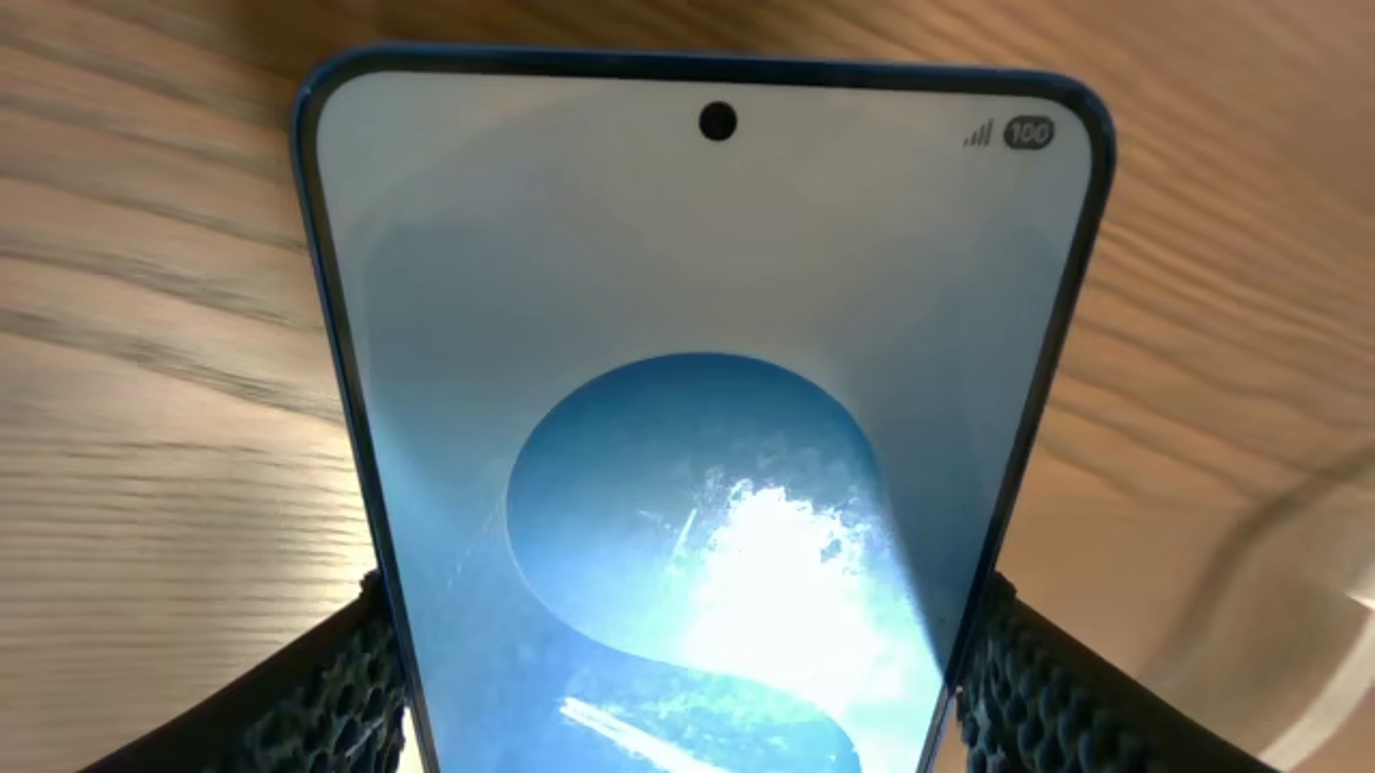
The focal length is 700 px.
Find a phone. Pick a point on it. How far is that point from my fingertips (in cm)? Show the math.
Where the fingertips would meet: at (686, 633), depth ≈ 9.5 cm
Phone: at (699, 271), depth ≈ 6.7 cm
Ahead = object depth - fingertip depth = 6.7 - 9.5 = -2.8 cm
Right of the fingertips ≈ 0.2 cm
Down from the fingertips ≈ -4.5 cm
Total distance = √(ahead² + right² + down²) = √((-2.8)² + 0.2² + (-4.5)²) = 5.3 cm
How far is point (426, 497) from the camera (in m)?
0.077
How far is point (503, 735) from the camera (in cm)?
9.5
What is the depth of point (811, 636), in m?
0.087
